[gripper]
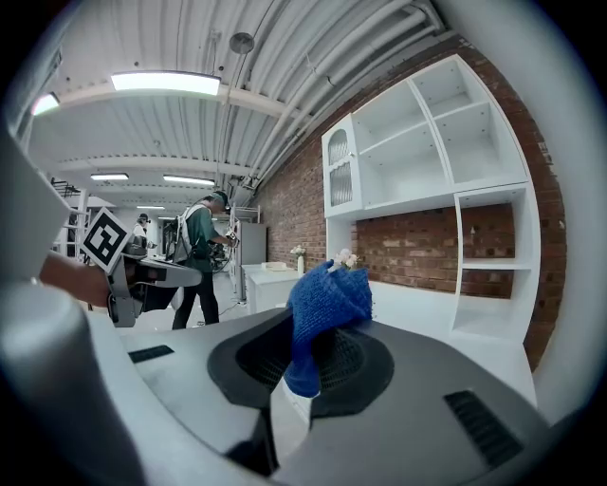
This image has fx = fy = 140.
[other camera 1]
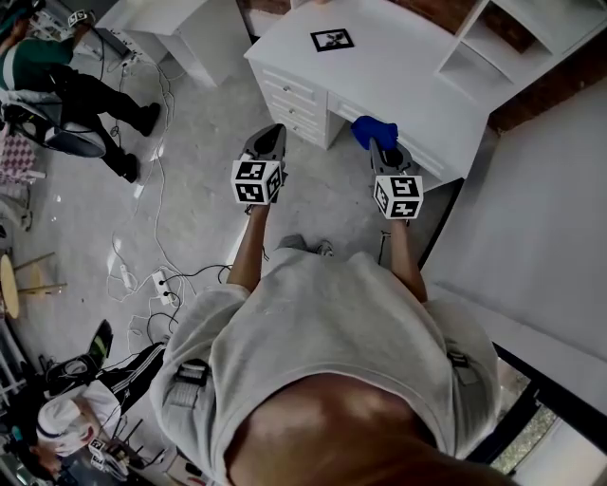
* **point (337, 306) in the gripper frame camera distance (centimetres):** 7
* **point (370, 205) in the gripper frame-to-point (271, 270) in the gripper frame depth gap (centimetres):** 108
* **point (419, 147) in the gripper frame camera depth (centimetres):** 56
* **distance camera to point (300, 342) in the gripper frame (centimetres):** 8
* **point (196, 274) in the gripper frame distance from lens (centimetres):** 21
